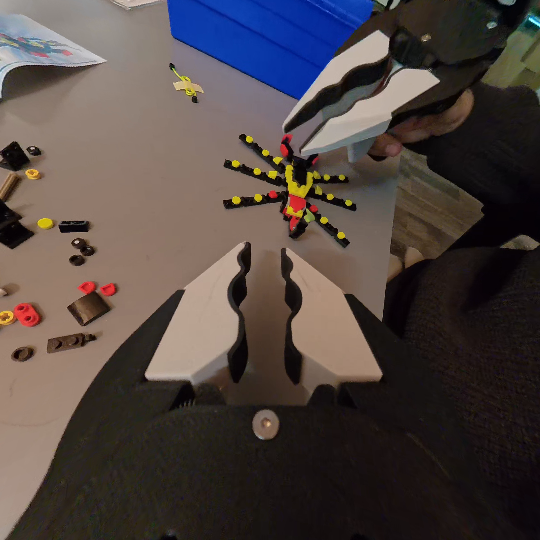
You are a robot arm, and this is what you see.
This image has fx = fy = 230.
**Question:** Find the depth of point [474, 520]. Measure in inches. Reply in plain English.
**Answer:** From where the picture was taken, point [474, 520] is about 1.5 in away.

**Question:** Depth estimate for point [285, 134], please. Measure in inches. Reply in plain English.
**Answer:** The camera is separated from point [285, 134] by 12.2 in.

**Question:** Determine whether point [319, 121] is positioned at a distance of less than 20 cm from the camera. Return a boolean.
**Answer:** False

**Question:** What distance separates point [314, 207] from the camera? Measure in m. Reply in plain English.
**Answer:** The z-distance from the camera to point [314, 207] is 0.245 m.

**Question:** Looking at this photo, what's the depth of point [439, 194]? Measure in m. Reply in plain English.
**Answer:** Point [439, 194] is at a depth of 1.861 m.

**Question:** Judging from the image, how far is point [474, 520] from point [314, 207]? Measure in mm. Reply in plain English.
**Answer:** Point [474, 520] and point [314, 207] sit about 234 mm from each other.

